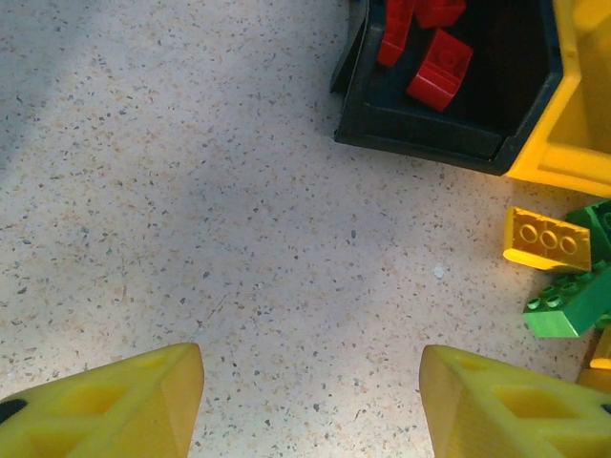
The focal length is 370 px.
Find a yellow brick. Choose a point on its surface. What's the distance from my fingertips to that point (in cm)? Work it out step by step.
Where the fingertips would meet: at (310, 364), depth: about 9.3 cm
Yellow brick: at (546, 239), depth: about 25.4 cm
Ahead = object depth - fingertip depth = 25.4 - 9.3 = 16.1 cm
Right of the fingertips: about 16.5 cm
Down from the fingertips: about -2.7 cm
Total distance = sqrt(ahead^2 + right^2 + down^2) = sqrt(16.1^2 + 16.5^2 + (-2.7)^2) = 23.2 cm
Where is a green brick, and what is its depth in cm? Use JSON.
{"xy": [563, 307], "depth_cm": 22.7}
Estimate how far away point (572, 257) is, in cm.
25.2
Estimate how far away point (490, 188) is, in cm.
27.8
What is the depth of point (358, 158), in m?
0.258
